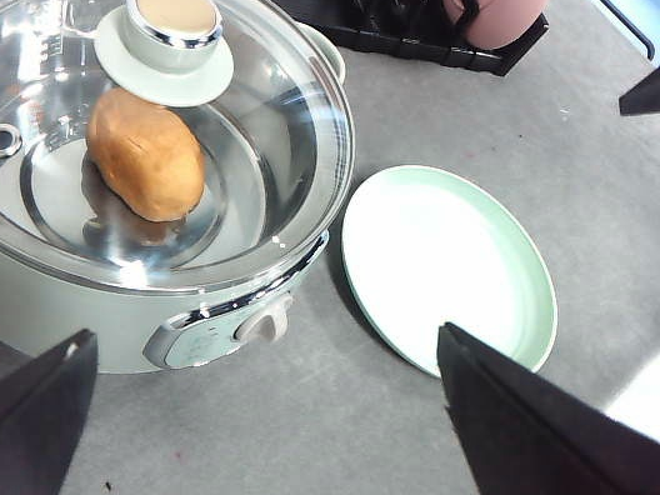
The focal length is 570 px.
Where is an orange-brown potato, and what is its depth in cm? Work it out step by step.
Location: (144, 151)
Edge pixels: (96, 104), (195, 203)
Span in the image = √((195 - 96)² + (203 - 104)²) = 140 px
Real span ≈ 8.5 cm
Depth = focal length · real span / span in the image = 570 · 8.5 / 140 = 34.6 cm
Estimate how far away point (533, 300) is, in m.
0.519
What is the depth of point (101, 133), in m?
0.345
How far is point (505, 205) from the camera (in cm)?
57.9
